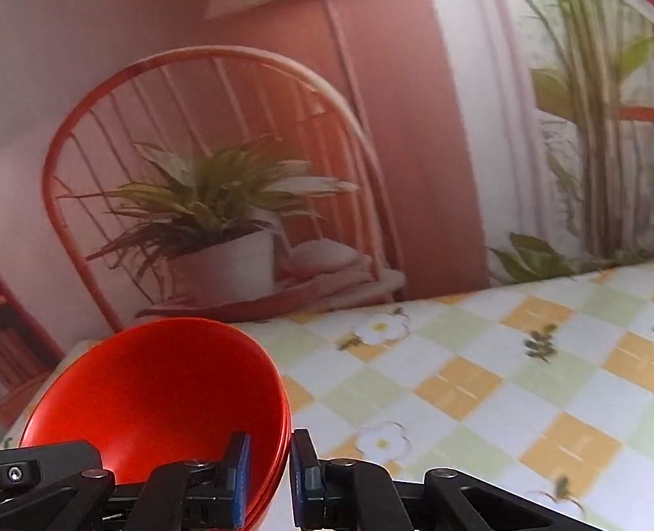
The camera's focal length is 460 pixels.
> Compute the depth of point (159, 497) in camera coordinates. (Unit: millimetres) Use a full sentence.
The distance from the camera to point (159, 497) is 73mm.
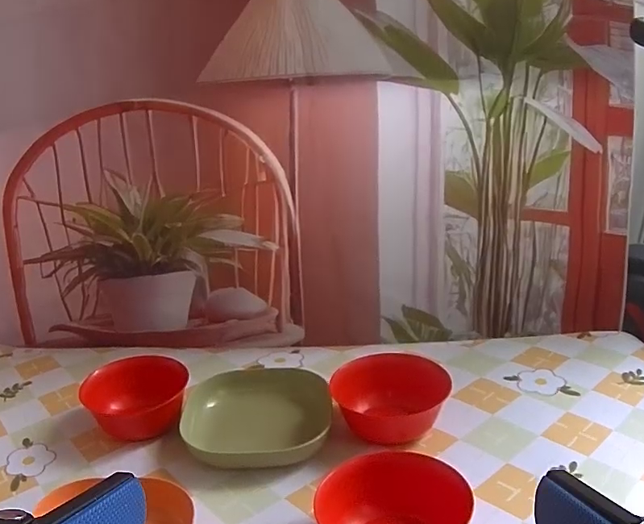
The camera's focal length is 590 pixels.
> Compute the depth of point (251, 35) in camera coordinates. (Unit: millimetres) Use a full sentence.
The distance from the camera to point (251, 35) is 726mm.
